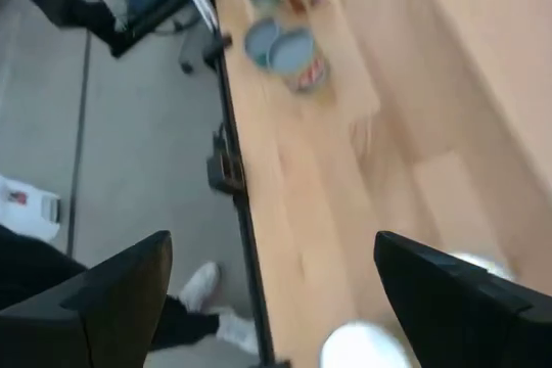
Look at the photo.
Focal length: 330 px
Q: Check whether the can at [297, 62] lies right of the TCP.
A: Yes.
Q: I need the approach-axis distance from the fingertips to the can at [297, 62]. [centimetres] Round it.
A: Around 33 centimetres.
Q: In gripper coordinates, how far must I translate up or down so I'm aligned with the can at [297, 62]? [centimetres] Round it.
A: Up 6 centimetres.
